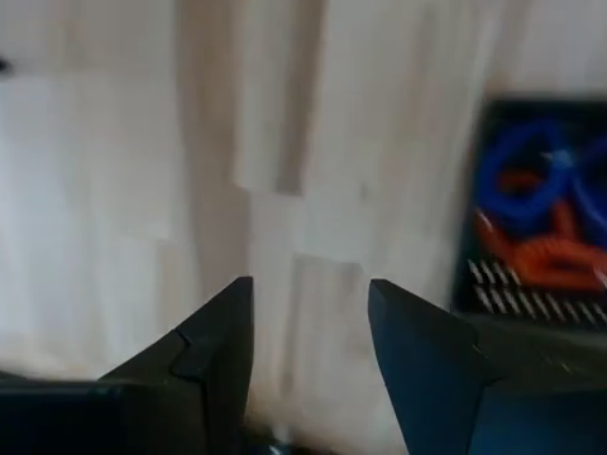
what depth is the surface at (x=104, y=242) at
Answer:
0.298 m
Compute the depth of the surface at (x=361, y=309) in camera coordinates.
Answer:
0.287 m
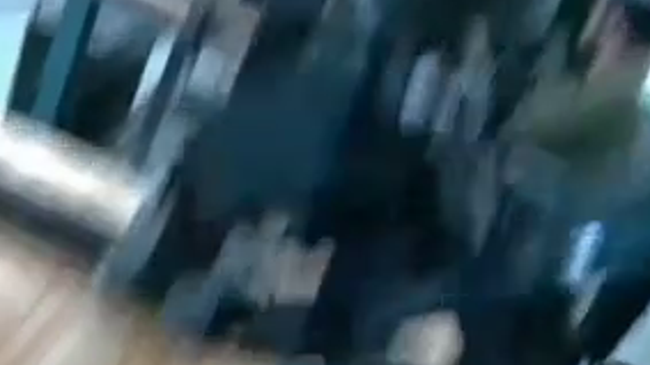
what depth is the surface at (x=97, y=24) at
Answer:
1.727 m
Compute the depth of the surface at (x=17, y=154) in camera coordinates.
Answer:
0.793 m
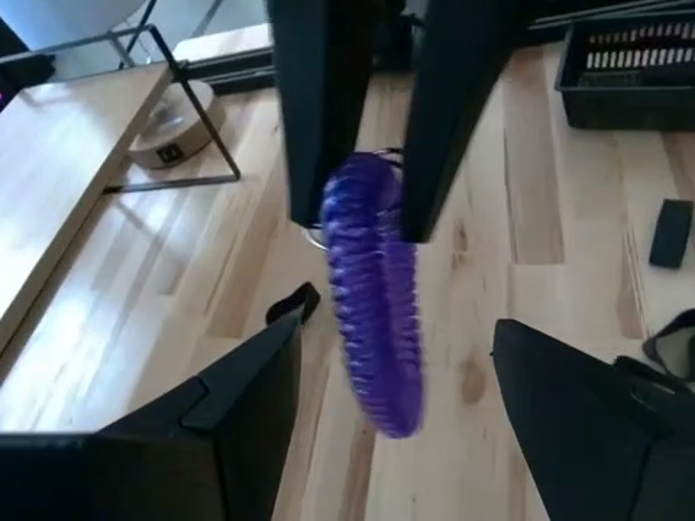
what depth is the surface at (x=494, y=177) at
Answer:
0.438 m
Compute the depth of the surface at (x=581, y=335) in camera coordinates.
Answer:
0.326 m
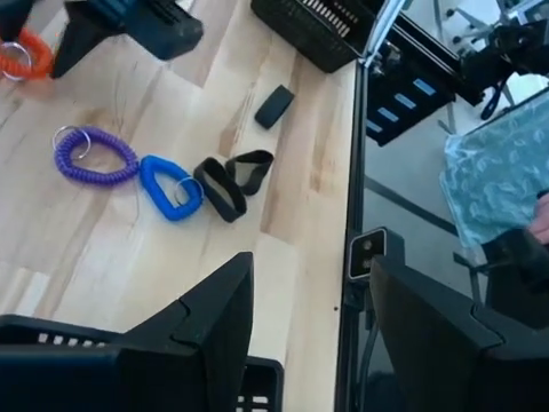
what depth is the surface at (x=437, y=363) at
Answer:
0.069 m
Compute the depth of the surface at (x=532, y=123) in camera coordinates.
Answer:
1.888 m
